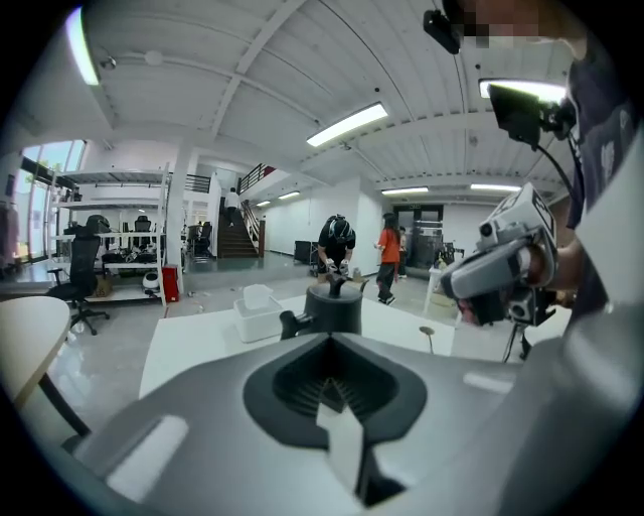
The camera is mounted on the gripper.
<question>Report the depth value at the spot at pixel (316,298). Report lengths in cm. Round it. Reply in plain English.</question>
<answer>The spot at pixel (316,298) has a depth from the camera of 23 centimeters.</answer>
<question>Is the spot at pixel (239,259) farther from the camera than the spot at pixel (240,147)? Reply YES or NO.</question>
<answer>YES</answer>
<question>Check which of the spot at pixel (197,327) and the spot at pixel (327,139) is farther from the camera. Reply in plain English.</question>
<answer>For the spot at pixel (197,327) versus the spot at pixel (327,139), the deeper object is the spot at pixel (327,139).</answer>
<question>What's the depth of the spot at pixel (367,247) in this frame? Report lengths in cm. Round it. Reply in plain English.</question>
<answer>From where the picture was taken, the spot at pixel (367,247) is about 423 centimeters away.</answer>
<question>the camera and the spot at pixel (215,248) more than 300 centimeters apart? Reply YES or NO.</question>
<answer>YES</answer>
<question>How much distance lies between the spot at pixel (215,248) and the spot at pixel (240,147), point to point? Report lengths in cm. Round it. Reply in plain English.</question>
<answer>Going straight from the spot at pixel (215,248) to the spot at pixel (240,147) covers 282 centimeters.</answer>
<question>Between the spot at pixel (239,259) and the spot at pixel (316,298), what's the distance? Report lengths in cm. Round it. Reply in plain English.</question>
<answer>From the spot at pixel (239,259) to the spot at pixel (316,298) it is 450 centimeters.</answer>
